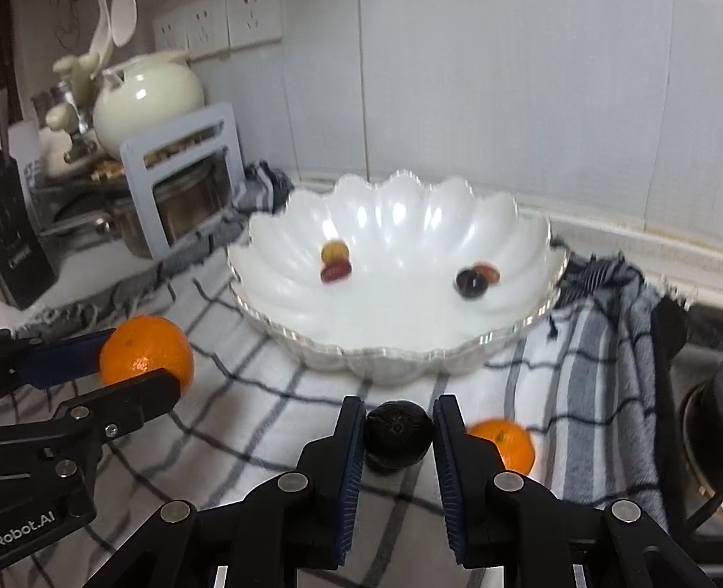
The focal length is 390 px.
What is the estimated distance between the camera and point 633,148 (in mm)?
317

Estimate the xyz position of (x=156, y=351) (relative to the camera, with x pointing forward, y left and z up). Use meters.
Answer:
(0.144, 0.084, -0.023)

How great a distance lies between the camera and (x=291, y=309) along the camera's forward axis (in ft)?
1.103

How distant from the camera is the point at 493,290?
34.2cm

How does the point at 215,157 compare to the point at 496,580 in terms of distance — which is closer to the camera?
the point at 496,580

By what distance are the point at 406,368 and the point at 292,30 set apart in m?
0.419

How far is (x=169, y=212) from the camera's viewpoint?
44.0 centimetres

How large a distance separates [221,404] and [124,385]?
162 mm

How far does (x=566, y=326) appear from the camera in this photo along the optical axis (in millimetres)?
304

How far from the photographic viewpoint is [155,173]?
0.383 meters

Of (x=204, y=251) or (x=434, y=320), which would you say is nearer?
(x=434, y=320)

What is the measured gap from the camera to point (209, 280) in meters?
0.402

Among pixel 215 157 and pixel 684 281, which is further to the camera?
pixel 215 157

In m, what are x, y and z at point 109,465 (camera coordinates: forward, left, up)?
(0.229, 0.190, -0.124)

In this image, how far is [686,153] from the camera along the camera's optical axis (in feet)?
0.942

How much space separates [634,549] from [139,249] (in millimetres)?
564

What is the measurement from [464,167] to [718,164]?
298 millimetres

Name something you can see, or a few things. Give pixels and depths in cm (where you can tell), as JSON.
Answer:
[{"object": "bowl", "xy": [393, 219], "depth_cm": 42.7}, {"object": "small dark round fruit", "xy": [398, 427], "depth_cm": 11.2}, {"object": "knife block", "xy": [3, 238]}]
